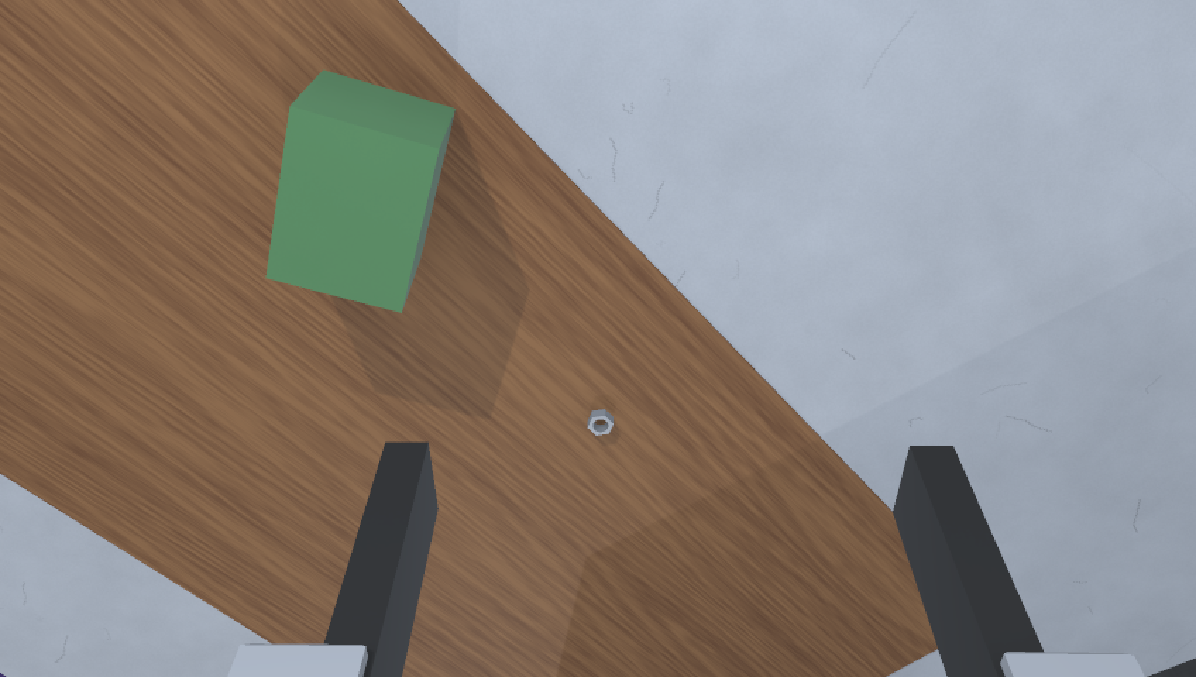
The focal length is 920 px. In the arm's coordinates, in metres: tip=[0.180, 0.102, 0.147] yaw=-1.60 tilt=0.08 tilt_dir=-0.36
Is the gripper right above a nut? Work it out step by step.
Nut: at (600, 428)
Spot straight below the gripper: (629, 144)
Offset right in the image ≈ -0.010 m
Offset up in the image ≈ -0.124 m
Image right, in the arm's axes = (cos(yaw), sin(yaw)) = (cos(-1.60), sin(-1.60)) = (-0.029, -1.000)
Image up, in the arm's axes = (-sin(yaw), cos(yaw)) = (1.000, -0.029)
Move = offset right × image right + offset up × image up = -0.010 × (-0.029, -1.000) + (-0.124) × (1.000, -0.029) = (-0.124, 0.014) m
Target = tip + move = (0.180, 0.102) + (-0.124, 0.014) = (0.056, 0.116) m
Length of the move = √((-0.124)² + 0.014²) = 0.125 m
Lined up (within 0.02 m)? 0.125 ≥ 0.02, so no
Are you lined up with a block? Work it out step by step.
Block: at (357, 189)
Spot straight below the gripper: (629, 144)
Offset right in the image ≈ -0.088 m
Offset up in the image ≈ 0.000 m
Image right, in the arm's axes = (cos(yaw), sin(yaw)) = (cos(-1.60), sin(-1.60)) = (-0.029, -1.000)
Image up, in the arm's axes = (-sin(yaw), cos(yaw)) = (1.000, -0.029)
Move = offset right × image right + offset up × image up = -0.088 × (-0.029, -1.000) + 0.000 × (1.000, -0.029) = (0.003, 0.088) m
Target = tip + move = (0.180, 0.102) + (0.003, 0.088) = (0.183, 0.190) m
Length of the move = √(0.003² + 0.088²) = 0.088 m
Lined up (within 0.02 m)? 0.088 ≥ 0.02, so no
